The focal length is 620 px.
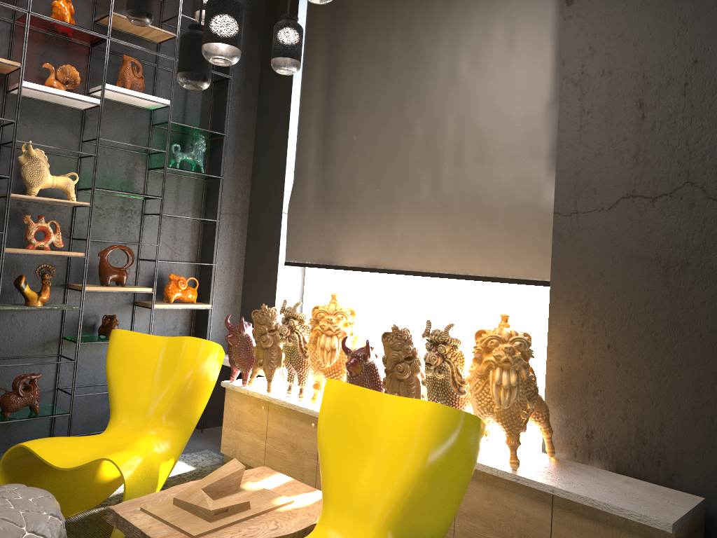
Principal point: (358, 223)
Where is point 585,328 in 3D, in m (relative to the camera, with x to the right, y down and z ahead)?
(1.04, 0.48, 2.85)

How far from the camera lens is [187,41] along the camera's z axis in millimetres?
2257

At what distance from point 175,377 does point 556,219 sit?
6.99ft

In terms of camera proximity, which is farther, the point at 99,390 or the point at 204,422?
the point at 204,422

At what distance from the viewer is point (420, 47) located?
3.99m

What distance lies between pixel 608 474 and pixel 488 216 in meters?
1.45

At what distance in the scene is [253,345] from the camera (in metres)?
3.94

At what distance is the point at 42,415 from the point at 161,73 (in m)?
2.53

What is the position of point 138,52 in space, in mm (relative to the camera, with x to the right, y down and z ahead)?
(-1627, -1270, 4576)

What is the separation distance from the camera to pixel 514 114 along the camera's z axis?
136 inches

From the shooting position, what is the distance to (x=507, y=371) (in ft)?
8.49

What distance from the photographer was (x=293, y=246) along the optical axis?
4651mm

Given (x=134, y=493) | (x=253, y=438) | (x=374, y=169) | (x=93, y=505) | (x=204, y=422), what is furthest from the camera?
(x=204, y=422)

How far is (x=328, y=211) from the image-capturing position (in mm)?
4404

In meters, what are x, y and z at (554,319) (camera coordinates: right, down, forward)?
(0.93, 0.46, 2.96)

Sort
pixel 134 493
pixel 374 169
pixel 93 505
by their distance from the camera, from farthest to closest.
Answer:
pixel 374 169 > pixel 93 505 > pixel 134 493

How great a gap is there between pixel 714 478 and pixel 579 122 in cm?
161

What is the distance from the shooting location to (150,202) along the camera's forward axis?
4.65 m

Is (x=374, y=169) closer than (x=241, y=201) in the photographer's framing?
Yes

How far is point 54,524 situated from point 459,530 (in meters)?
1.67

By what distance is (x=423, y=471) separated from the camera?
2072mm

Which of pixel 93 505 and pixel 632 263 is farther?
pixel 93 505

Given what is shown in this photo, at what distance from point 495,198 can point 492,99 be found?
22.8 inches
